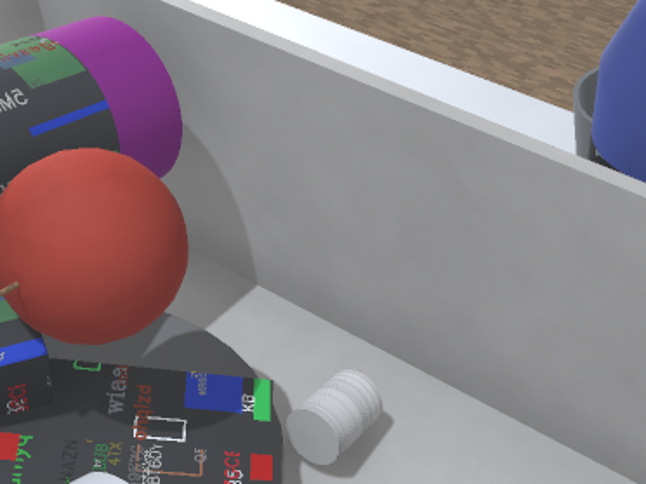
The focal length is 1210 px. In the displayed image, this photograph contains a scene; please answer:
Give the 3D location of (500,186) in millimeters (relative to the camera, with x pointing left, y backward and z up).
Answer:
(-77, -522, 24)

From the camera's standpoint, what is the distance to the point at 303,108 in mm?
579

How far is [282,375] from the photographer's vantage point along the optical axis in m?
0.637

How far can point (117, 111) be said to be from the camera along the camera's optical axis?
1.869 feet

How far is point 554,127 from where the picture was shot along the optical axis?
799mm

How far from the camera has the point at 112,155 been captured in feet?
1.665

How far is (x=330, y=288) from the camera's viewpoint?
25.46 inches

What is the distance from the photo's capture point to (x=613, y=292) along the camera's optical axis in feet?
1.684

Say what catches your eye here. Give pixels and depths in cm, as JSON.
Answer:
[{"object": "cylinder", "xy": [334, 417], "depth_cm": 56.9}]

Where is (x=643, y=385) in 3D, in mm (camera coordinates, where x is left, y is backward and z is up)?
(-143, -533, -64)

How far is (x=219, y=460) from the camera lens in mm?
542

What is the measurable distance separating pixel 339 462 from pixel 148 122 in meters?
0.188
